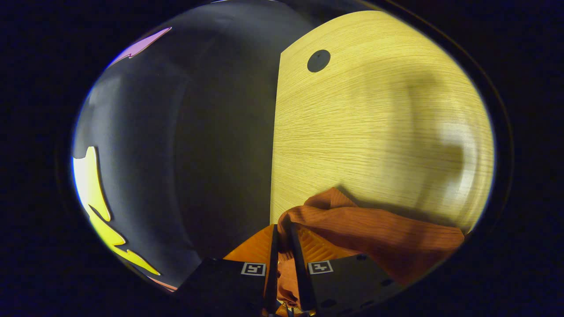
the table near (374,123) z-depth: 107 mm
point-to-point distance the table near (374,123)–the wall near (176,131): 282 mm
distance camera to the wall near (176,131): 190 mm
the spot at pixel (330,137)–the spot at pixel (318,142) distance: 22 mm
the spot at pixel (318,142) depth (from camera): 179 mm
